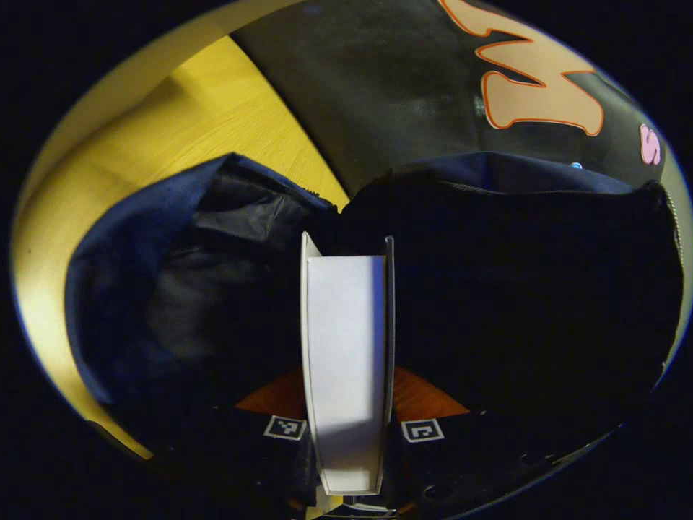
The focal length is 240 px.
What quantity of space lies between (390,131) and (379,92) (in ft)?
0.288

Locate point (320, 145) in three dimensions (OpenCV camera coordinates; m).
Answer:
(-0.053, -0.253, 0.398)

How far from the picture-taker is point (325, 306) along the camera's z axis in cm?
8.6

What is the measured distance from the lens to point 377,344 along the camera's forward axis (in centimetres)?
8.1

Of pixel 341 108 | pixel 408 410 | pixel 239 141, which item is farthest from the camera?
pixel 341 108

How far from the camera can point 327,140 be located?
383 millimetres

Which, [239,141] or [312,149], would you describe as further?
[312,149]

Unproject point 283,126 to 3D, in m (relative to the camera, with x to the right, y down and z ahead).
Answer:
(-0.103, -0.242, 0.304)

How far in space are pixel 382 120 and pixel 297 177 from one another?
18.1 cm

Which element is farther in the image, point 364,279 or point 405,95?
point 405,95

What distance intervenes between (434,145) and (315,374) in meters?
0.420

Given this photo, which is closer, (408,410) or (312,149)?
(408,410)

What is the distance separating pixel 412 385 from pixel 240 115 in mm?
340

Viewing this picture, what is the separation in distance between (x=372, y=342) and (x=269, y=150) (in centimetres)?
30.6

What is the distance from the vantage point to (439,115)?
0.932 feet

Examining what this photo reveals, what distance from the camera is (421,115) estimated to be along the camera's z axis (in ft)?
0.961

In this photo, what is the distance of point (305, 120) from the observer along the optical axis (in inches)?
13.49

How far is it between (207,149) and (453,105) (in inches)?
13.85

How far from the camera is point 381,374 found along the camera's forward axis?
7.7 cm

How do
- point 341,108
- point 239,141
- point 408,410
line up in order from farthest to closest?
point 341,108 → point 239,141 → point 408,410

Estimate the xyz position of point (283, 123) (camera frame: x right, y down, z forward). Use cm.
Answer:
(-10.4, -24.9, 30.4)

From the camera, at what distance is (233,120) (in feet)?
0.672

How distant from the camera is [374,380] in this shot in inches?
3.00
